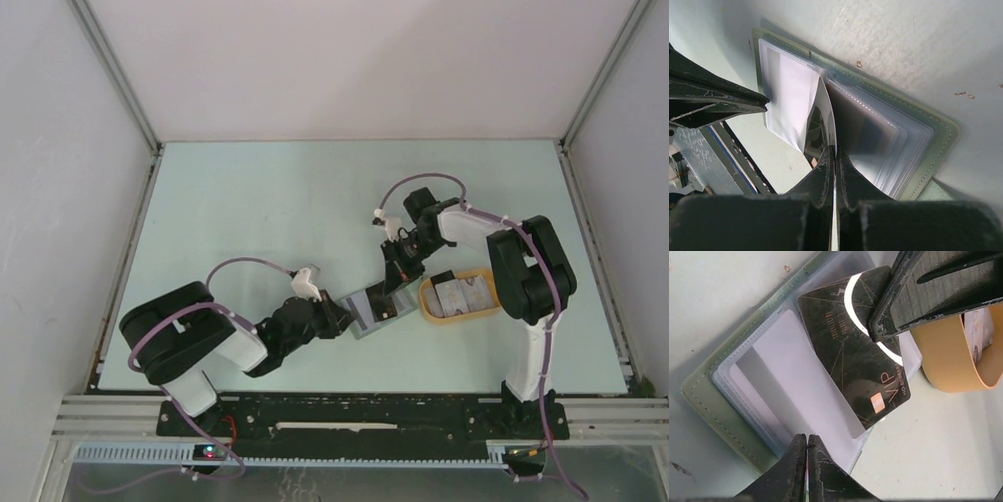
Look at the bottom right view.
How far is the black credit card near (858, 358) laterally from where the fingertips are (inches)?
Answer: 1.1 to the right
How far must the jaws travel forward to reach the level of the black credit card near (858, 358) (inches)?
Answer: 2.1
